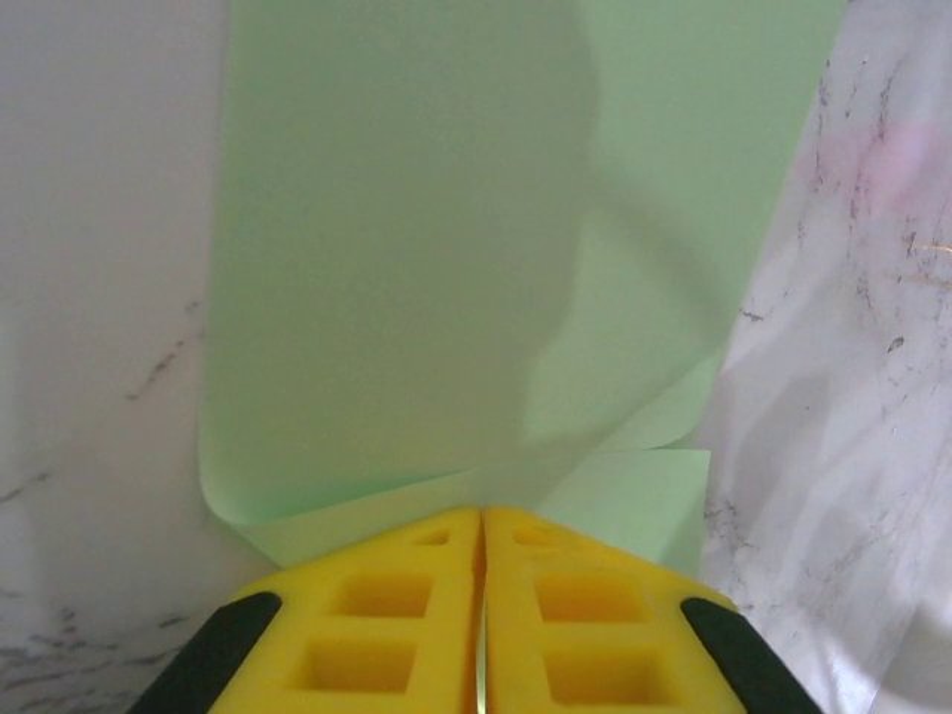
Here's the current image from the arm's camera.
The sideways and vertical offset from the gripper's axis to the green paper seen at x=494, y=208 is 0 cm right and 5 cm up.
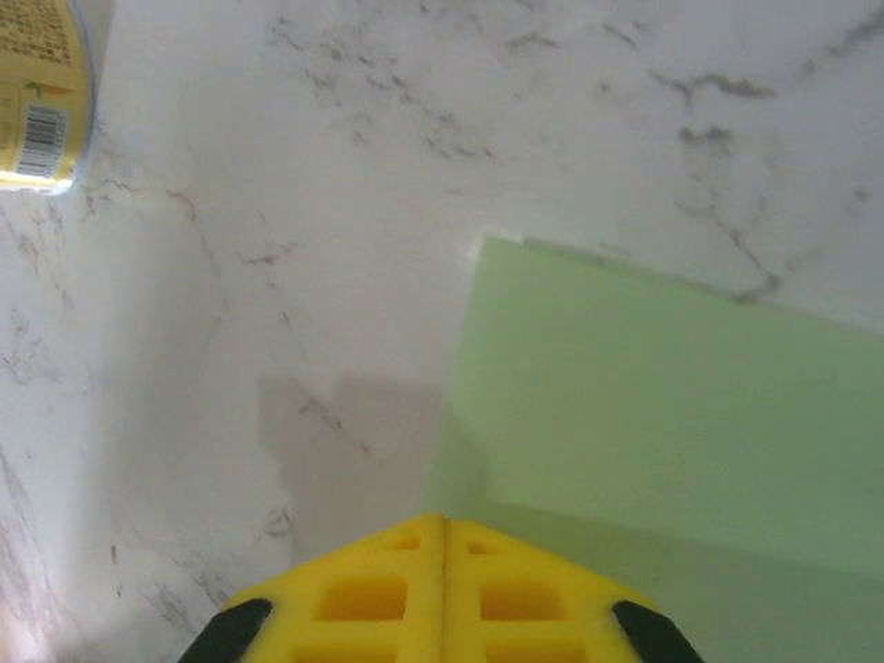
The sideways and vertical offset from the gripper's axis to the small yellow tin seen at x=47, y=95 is 13 cm left and 7 cm up.
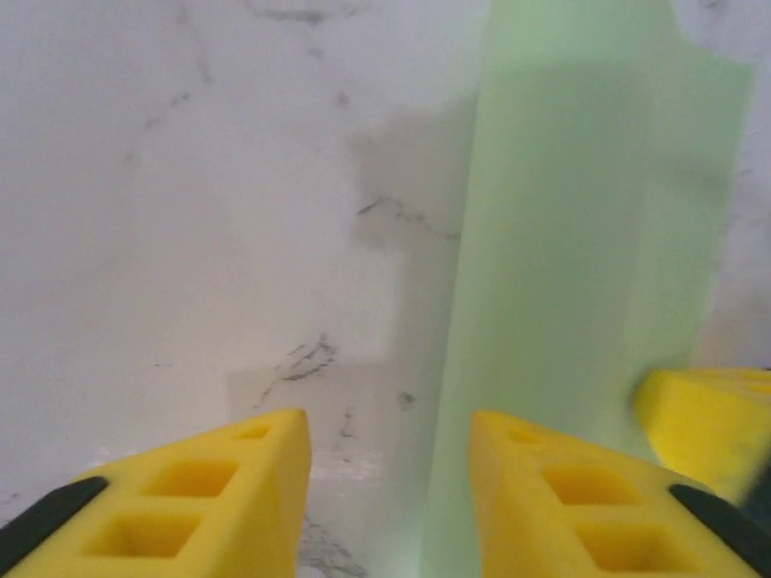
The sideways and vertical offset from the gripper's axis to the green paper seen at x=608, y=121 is 5 cm right and 5 cm up.
